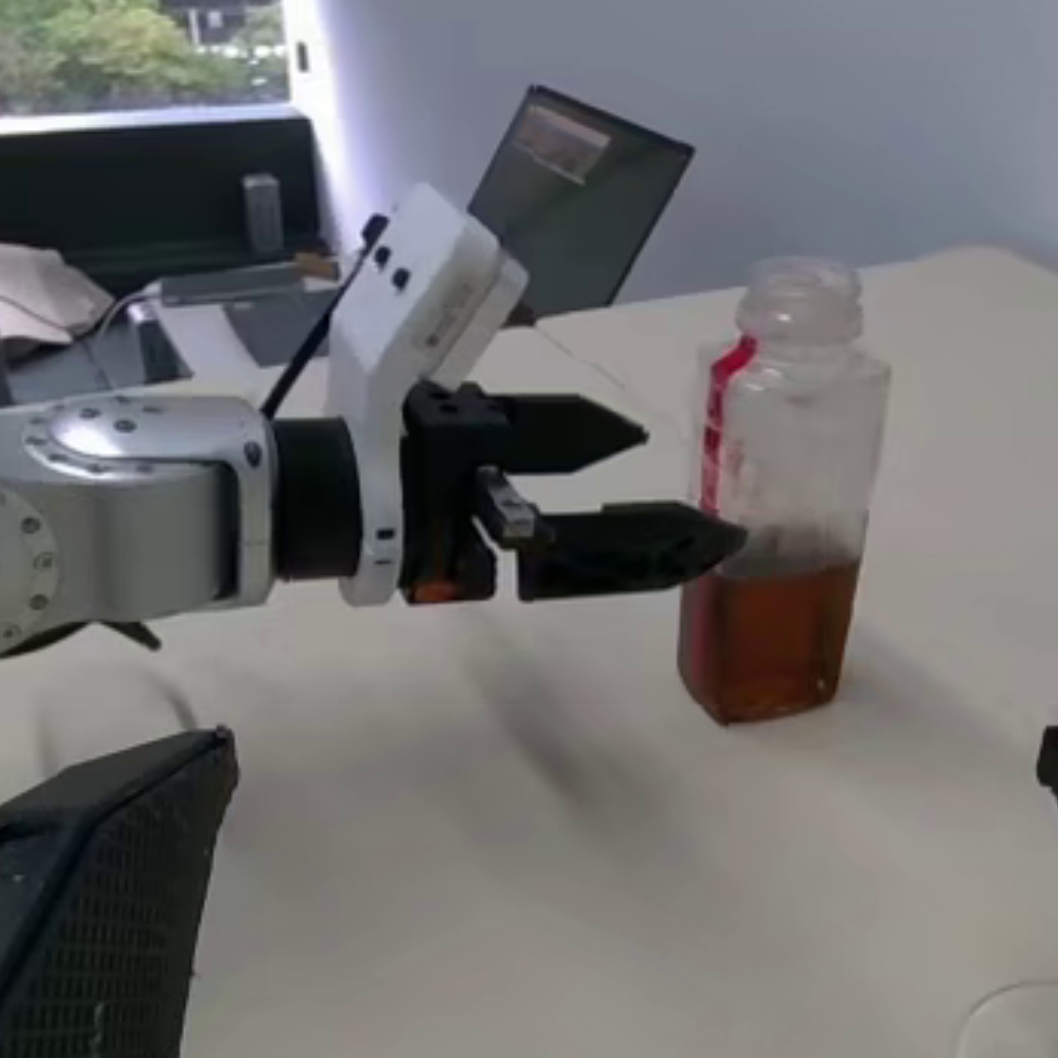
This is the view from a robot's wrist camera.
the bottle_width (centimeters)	5.5
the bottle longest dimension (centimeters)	15.4
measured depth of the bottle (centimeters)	36.1
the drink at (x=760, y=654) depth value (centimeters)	41.0
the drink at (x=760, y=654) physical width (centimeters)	5.6
